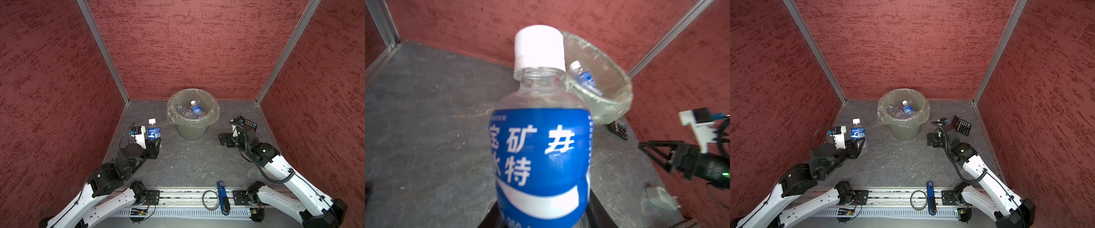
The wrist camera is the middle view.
closer to camera (point (425, 167) vs point (447, 58)): point (425, 167)
point (413, 178) or point (623, 176) in front: point (413, 178)
point (411, 107) observed depth (inches): 14.4
viewer distance to point (625, 87) (inches): 13.5
sensor-to-point (615, 173) distance (inches): 20.8
Euclidean point (411, 107)–point (447, 58) (inches): 9.6
